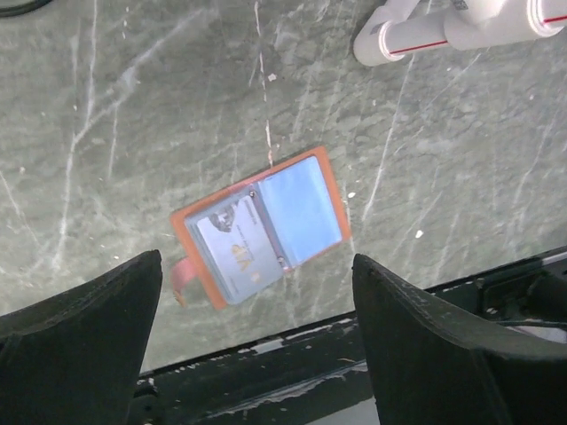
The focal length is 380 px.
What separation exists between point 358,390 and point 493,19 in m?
0.400

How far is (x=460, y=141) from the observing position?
17.38 inches

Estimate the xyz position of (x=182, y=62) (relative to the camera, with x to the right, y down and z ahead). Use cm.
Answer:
(-8.3, -12.3, 31.3)

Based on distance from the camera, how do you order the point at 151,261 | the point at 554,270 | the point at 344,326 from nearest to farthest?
the point at 151,261 < the point at 344,326 < the point at 554,270

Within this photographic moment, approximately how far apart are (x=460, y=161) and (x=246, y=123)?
25.9 cm

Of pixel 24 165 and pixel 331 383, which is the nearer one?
pixel 24 165

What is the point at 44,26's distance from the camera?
272mm

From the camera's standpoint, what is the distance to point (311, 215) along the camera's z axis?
0.372m

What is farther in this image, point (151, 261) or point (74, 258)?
point (74, 258)

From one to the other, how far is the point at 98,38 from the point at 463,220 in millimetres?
426

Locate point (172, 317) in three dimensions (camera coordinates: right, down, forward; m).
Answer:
(-0.105, 0.098, 0.356)

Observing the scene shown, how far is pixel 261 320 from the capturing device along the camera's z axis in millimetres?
393

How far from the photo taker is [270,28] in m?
0.334

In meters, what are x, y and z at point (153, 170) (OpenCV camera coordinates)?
(-0.110, -0.035, 0.322)

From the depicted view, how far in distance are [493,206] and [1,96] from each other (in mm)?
520

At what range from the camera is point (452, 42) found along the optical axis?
254mm

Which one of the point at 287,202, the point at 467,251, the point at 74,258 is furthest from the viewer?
the point at 467,251

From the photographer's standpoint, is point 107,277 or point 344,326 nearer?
point 107,277

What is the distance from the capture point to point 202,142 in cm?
33.2

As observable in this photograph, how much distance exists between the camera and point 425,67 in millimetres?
402

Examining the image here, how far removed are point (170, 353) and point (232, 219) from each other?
0.145m

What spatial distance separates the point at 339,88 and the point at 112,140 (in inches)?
8.34

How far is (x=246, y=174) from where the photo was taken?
353 millimetres
